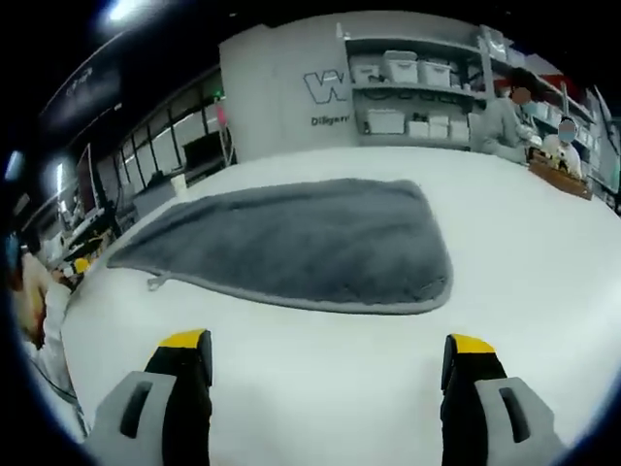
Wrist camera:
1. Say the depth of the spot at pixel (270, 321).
Maybe 0.168 metres.
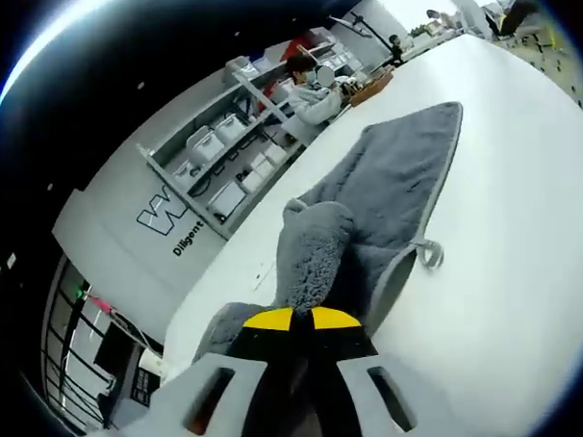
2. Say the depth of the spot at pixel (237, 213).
Maybe 2.097 metres.
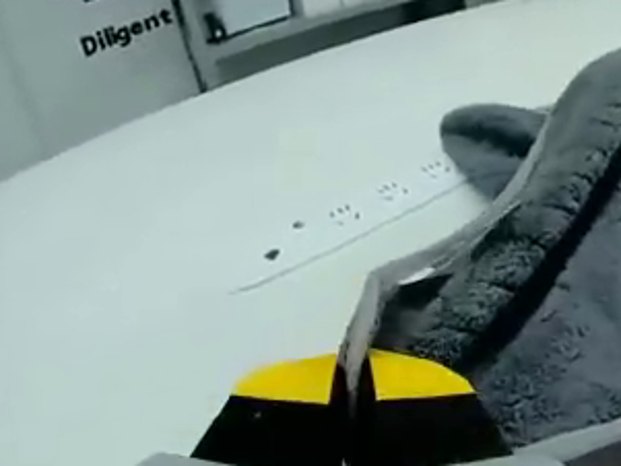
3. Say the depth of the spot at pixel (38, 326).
Maybe 0.296 metres.
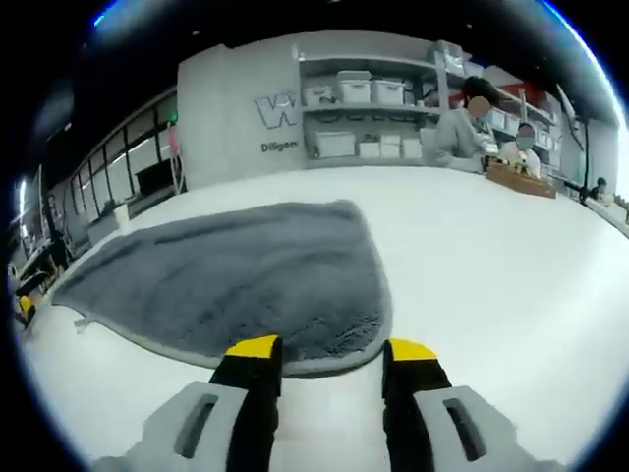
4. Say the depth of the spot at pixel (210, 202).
Maybe 0.578 metres.
